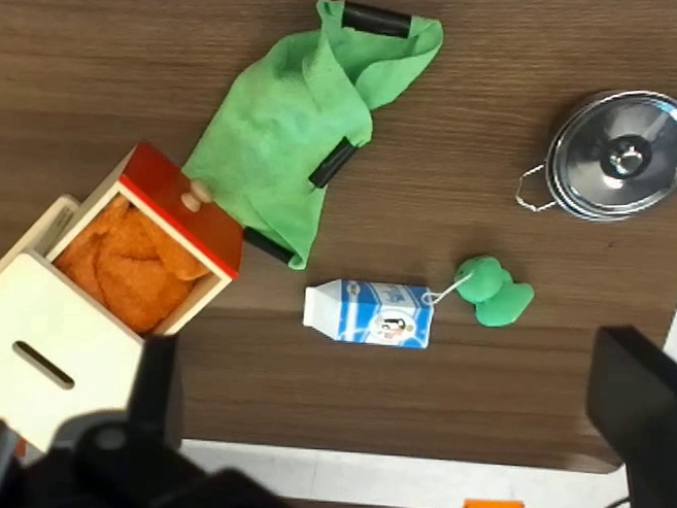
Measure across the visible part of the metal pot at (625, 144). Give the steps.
Physical span ≈ 9.6 cm
Edges: (570, 116), (668, 195)
Span in pixels = √((668 − 570)² + (195 − 116)²) = 126 px
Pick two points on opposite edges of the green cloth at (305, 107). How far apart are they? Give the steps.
Physical span ≈ 10.8 cm
Edges: (245, 70), (364, 143)
Span in pixels = √((364 − 245)² + (143 − 70)²) = 140 px
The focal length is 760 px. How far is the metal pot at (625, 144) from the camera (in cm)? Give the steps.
Depth = focal length × physical span ÷ span in pixels = 760 × 9.6 ÷ 126 = 57.9 cm
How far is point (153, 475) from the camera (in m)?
0.105
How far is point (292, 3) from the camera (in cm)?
55.9
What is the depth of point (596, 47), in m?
0.553
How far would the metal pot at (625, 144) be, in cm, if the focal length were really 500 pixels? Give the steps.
Depth = focal length × physical span ÷ span in pixels = 500 × 9.6 ÷ 126 = 38.1 cm
